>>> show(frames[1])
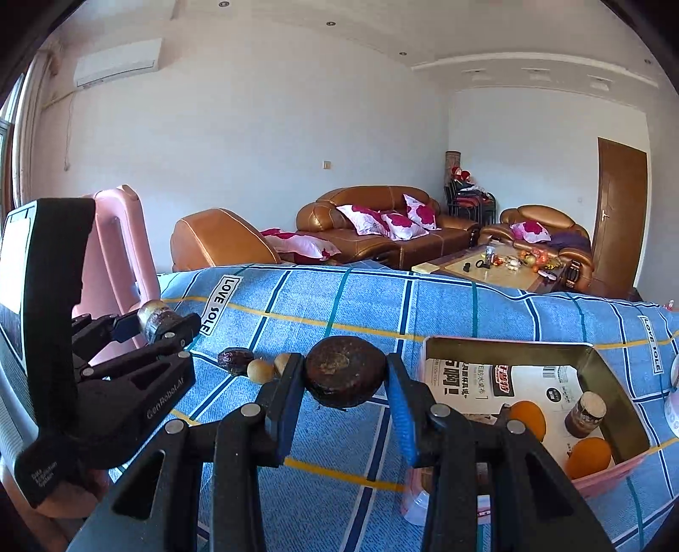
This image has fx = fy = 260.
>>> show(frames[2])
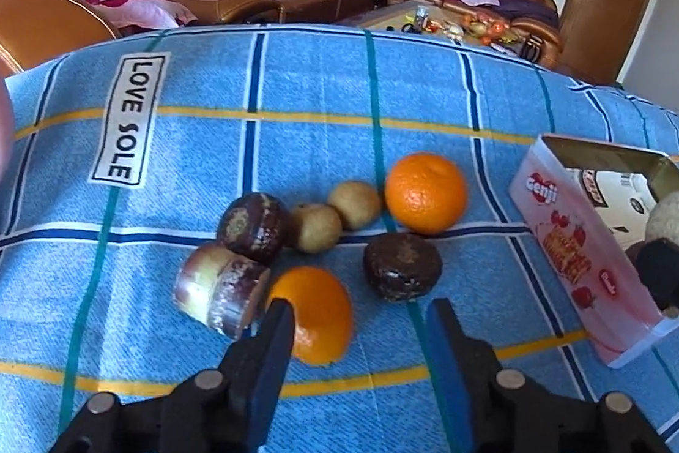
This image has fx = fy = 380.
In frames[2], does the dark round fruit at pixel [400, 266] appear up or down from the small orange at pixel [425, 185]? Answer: down
